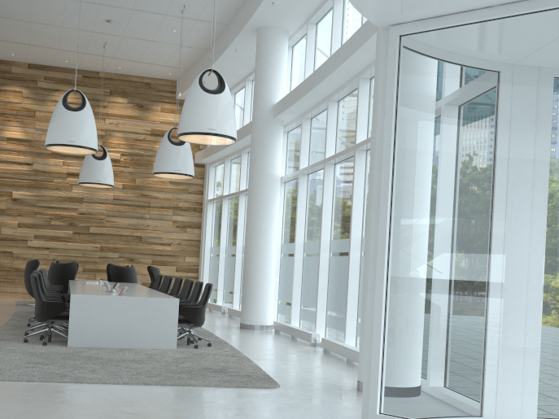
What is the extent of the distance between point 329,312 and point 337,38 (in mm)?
4732

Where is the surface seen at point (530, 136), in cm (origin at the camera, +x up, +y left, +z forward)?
(48, -167, 483)

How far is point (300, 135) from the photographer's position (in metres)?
14.8

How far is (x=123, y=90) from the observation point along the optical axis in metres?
21.4

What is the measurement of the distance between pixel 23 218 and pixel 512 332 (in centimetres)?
1807

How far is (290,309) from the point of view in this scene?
47.7 feet

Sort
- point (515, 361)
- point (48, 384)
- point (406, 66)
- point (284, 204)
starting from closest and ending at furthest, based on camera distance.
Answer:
point (515, 361)
point (406, 66)
point (48, 384)
point (284, 204)

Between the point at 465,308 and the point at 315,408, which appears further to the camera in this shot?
the point at 315,408

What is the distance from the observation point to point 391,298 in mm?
5340

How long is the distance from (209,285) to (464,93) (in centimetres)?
631

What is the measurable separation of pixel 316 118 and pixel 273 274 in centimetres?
326

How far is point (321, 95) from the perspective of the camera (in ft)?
41.5

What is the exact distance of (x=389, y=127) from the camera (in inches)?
215

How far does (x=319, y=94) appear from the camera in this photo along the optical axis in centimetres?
1260

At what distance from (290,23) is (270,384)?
899cm

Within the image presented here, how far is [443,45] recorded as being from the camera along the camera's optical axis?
17.4 feet

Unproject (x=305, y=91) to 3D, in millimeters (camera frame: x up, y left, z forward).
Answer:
(2042, -453, 12704)

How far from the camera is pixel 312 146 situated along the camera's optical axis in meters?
13.9

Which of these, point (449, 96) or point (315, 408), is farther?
point (315, 408)

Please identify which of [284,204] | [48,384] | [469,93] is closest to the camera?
[469,93]

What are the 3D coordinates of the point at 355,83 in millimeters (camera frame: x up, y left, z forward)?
(1962, -1195, 11427)

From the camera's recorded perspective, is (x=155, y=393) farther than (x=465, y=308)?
Yes

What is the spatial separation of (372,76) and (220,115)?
2.40 metres
